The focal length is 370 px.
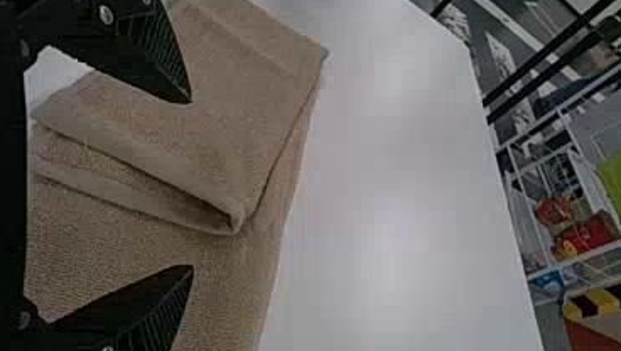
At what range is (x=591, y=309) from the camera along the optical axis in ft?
5.954

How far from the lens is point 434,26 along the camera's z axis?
0.814 metres

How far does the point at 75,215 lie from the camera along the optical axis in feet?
0.794

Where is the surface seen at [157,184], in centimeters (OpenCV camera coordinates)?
(-11.1, 0.7, 27.4)

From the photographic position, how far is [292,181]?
35.1 cm

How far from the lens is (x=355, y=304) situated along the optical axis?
1.035ft

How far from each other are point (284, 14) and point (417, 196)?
309 mm

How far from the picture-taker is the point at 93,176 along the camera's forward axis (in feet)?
0.843

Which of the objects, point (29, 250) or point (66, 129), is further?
point (66, 129)

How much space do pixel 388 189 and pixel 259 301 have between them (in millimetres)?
214

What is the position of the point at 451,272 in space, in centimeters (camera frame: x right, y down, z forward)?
(15.8, 10.9, 39.8)

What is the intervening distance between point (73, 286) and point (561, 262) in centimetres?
157.7

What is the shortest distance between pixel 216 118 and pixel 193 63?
0.244ft

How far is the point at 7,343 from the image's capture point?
92 millimetres

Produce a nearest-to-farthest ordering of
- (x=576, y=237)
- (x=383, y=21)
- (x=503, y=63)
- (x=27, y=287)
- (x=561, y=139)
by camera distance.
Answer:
(x=27, y=287)
(x=383, y=21)
(x=576, y=237)
(x=561, y=139)
(x=503, y=63)

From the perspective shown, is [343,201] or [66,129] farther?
[343,201]

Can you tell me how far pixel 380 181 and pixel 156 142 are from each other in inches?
9.54

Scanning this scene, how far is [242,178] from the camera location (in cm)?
30.6

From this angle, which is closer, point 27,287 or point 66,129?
point 27,287

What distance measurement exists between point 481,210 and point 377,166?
0.596 feet

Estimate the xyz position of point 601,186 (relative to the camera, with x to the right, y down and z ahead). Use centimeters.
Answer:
(114.5, 4.3, 136.1)

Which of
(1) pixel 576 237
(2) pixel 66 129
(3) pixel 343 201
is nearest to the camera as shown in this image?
(2) pixel 66 129

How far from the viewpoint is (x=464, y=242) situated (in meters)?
0.438
